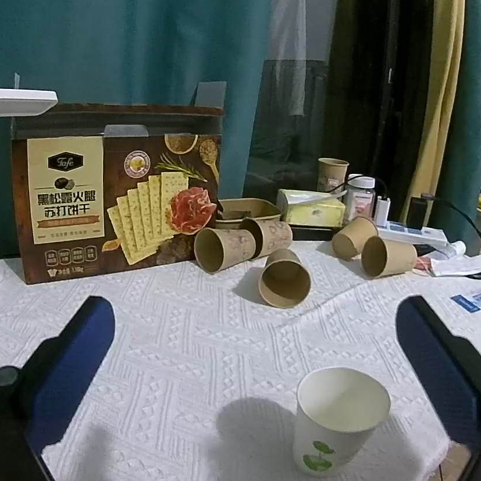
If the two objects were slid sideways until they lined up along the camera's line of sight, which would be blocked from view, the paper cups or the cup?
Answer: the paper cups
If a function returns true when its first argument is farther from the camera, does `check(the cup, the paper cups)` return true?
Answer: no
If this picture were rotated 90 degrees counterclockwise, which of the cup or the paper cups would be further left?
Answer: the paper cups
